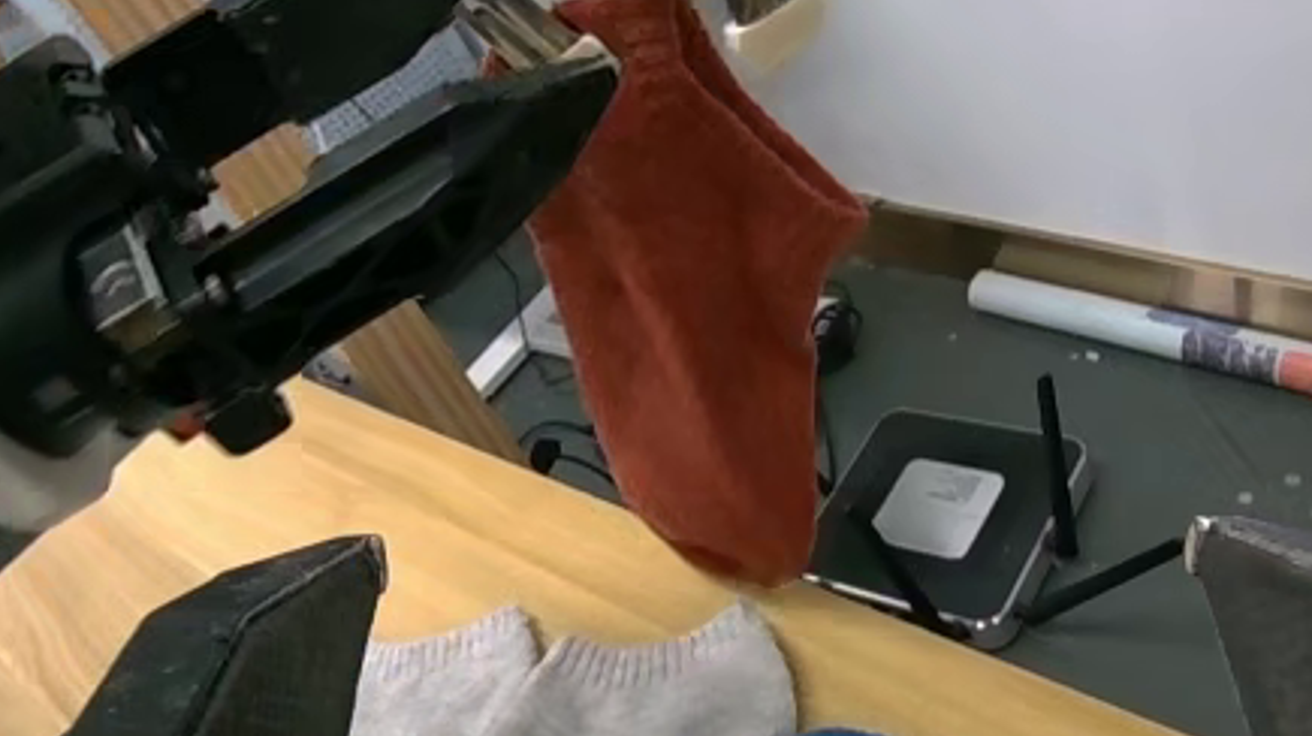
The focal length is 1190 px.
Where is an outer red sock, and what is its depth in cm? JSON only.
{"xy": [692, 239], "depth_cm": 28.8}
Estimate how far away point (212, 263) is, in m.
0.19
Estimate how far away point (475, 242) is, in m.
0.20
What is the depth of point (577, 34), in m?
0.23
